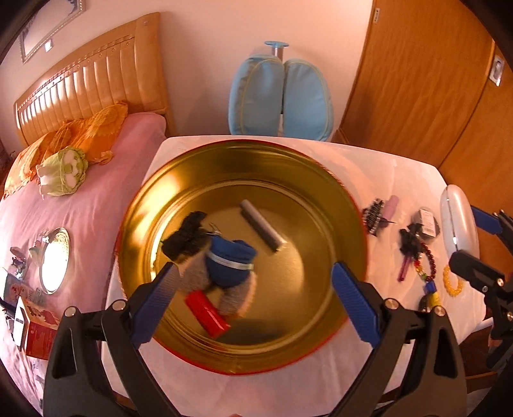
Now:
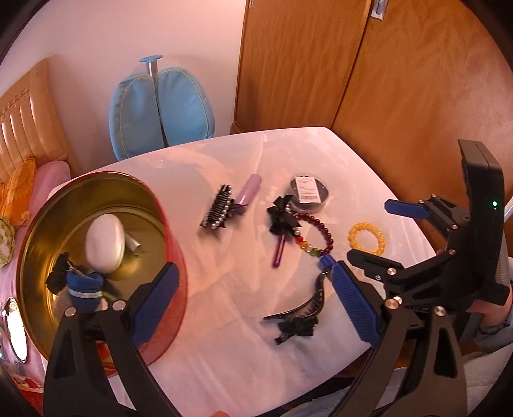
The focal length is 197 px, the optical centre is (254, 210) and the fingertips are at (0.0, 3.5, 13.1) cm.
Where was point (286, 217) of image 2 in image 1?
[416, 241]
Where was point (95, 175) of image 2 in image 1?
[257, 143]
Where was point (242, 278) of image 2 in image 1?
[378, 284]
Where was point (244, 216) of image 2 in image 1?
[383, 230]
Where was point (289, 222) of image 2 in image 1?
[417, 246]
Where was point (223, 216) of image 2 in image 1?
[375, 225]
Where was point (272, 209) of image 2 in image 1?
[403, 232]
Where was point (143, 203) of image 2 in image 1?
[304, 189]
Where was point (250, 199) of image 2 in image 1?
[390, 217]
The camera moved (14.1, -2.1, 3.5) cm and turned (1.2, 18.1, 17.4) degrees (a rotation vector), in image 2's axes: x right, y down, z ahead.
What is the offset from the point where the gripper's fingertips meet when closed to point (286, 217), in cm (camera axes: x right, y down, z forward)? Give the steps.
Same point in image 1: (416, 241)
Lens distortion: too large to triangulate
Depth by eye ≈ 28.1 cm
Right of the camera = (x − centre x) × depth / focal length = (286 − 254) × 28.1 / 197 = 4.6 cm
Down from the camera = (y − centre y) × depth / focal length = (217 − 210) × 28.1 / 197 = 1.0 cm
Offset = (right, down, depth) − fingertips = (4.6, 1.0, 28.1) − (0.0, 3.5, 13.1) = (4.6, -2.5, 15.0) cm
Between the fingers? no
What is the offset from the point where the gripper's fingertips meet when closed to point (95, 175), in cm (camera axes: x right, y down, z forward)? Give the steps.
Same point in image 1: (257, 143)
Lens distortion: too large to triangulate
Depth by eye ≈ 21.5 cm
Right of the camera ≈ -23.4 cm
Down from the camera ≈ -5.1 cm
Offset = (right, down, depth) − fingertips = (-23.4, -5.1, 21.5) − (0.0, 3.5, 13.1) = (-23.4, -8.6, 8.4) cm
Between the fingers? no
